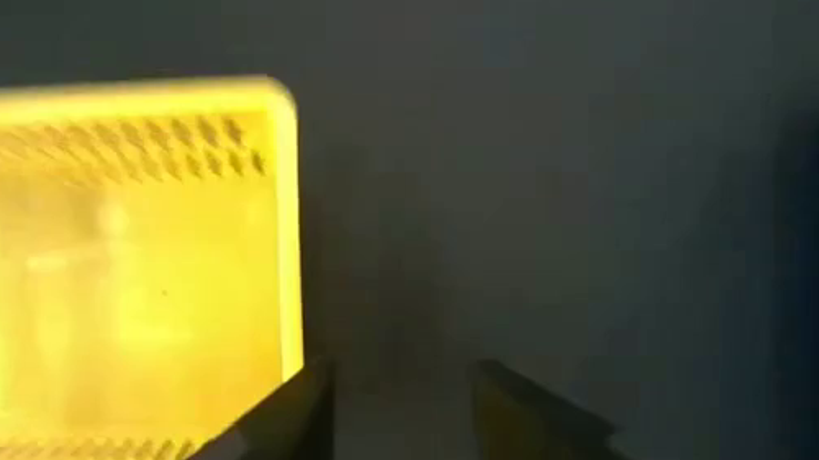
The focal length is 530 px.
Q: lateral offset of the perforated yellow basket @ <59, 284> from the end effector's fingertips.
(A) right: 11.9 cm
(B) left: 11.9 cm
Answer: (B)
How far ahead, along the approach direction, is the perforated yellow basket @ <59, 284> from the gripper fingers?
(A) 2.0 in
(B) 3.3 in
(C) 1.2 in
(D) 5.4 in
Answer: (B)
